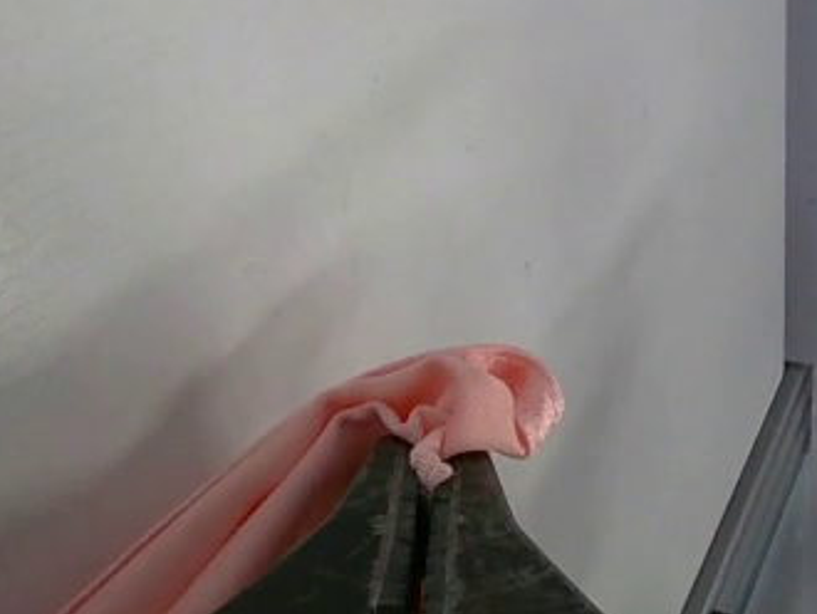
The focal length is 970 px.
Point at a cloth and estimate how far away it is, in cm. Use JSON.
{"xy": [479, 397], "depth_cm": 14.4}
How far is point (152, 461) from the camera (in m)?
0.148
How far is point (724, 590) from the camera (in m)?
0.524
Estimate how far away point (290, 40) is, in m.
0.162
